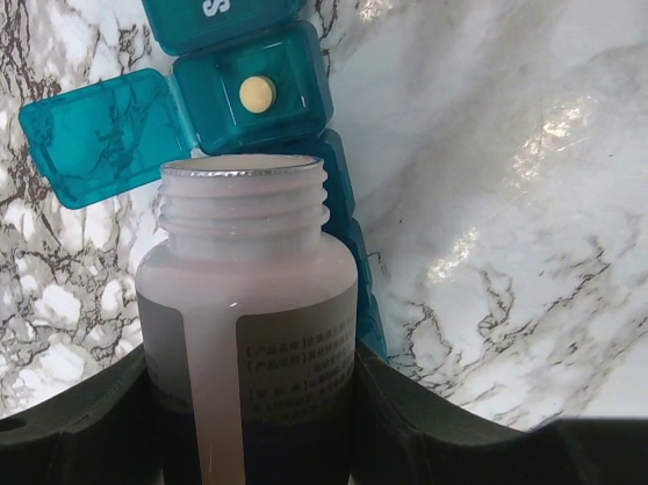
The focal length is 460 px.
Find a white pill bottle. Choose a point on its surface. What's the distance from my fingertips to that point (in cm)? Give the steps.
Where the fingertips would meet: at (259, 336), depth ≈ 14.9 cm
White pill bottle: at (246, 294), depth ≈ 8.3 cm
Ahead = object depth - fingertip depth = 8.3 - 14.9 = -6.6 cm
Right of the fingertips ≈ 0.0 cm
Down from the fingertips ≈ -1.6 cm
Total distance = √(ahead² + right² + down²) = √((-6.6)² + 0.0² + (-1.6)²) = 6.8 cm
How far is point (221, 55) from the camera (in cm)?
12.7
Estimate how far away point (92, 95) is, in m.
0.12
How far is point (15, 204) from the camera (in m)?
0.19
